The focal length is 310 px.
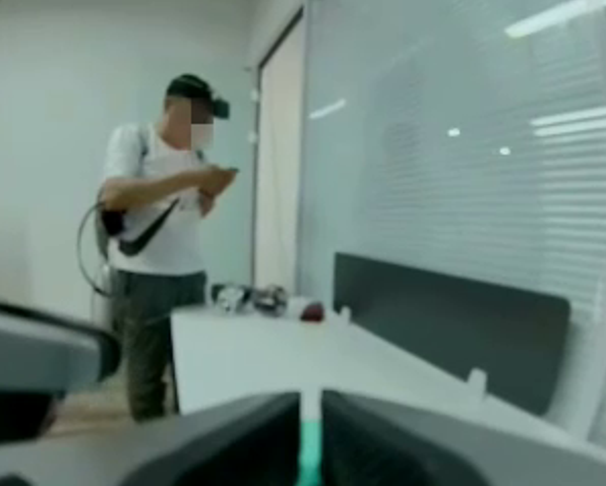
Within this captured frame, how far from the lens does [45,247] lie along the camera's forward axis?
75.54 inches

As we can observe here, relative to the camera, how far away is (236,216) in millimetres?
2330

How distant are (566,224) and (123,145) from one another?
1273 millimetres

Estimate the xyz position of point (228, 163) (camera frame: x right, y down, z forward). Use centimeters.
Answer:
(-56.9, -60.7, 227.8)

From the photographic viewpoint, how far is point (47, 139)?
6.107ft

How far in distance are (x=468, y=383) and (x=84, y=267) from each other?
2495 millimetres

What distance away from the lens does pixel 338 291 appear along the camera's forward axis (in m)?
1.112

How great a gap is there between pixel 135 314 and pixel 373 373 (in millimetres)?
855

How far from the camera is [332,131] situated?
1.215 metres

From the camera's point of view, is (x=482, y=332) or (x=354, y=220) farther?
(x=354, y=220)

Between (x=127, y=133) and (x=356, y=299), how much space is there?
1013mm

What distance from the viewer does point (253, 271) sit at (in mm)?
2396

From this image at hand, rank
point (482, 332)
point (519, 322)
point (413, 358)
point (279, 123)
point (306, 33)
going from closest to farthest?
point (519, 322), point (482, 332), point (413, 358), point (306, 33), point (279, 123)

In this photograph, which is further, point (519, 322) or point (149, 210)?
point (149, 210)

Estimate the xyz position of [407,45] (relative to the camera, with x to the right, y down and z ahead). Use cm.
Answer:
(31.4, -59.8, 80.8)

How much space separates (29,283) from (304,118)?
230.7 cm

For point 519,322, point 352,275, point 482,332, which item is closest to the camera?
point 519,322

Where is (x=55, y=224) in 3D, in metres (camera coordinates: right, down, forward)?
(-1.844, -0.135, 1.943)

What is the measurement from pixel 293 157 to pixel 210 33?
1.627 meters

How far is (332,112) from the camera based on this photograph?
121.5 centimetres

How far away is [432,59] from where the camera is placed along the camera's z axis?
2.381 feet

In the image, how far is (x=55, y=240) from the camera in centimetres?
195.0

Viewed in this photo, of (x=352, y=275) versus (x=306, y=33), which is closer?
(x=352, y=275)
